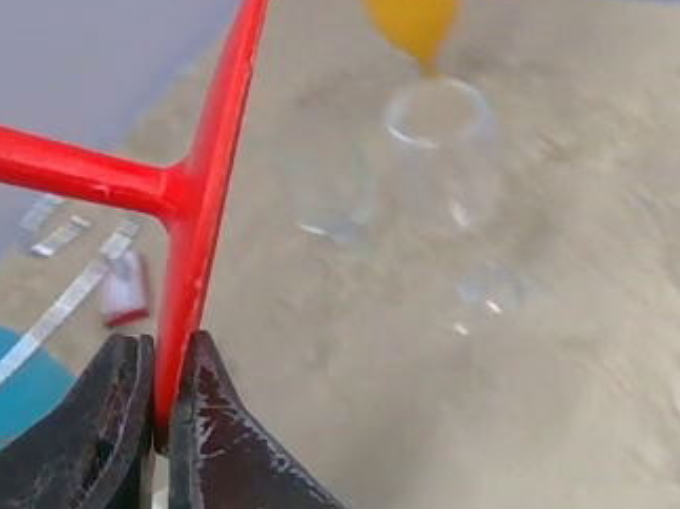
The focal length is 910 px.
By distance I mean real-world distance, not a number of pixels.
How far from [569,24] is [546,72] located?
72 millimetres

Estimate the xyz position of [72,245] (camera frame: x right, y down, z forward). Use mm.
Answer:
(-250, -9, 819)

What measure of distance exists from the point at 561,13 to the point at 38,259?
0.55 metres

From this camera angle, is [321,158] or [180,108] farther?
[180,108]

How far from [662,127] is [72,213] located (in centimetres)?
52.3

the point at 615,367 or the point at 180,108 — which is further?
the point at 180,108

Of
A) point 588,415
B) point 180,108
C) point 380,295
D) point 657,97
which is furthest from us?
point 180,108

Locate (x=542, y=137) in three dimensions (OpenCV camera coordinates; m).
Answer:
(0.163, -0.098, 0.775)

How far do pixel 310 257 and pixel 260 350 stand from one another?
0.309 feet

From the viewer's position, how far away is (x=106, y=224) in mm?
826

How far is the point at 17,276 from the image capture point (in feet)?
2.65

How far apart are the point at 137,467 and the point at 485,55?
0.81 meters

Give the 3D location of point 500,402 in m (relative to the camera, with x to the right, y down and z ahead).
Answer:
(0.101, 0.096, 0.617)

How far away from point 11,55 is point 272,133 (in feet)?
0.83

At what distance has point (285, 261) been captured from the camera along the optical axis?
74.4 cm

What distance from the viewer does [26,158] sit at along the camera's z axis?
132 mm

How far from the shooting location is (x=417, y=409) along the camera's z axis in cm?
62.6

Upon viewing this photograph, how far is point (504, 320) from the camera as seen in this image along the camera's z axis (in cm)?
65.9

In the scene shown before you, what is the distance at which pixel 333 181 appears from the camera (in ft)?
2.60

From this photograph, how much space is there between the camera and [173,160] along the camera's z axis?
0.87 m

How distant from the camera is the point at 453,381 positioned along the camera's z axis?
63.6 centimetres

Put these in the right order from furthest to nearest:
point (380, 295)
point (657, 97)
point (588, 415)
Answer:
point (657, 97), point (380, 295), point (588, 415)

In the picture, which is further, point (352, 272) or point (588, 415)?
point (352, 272)
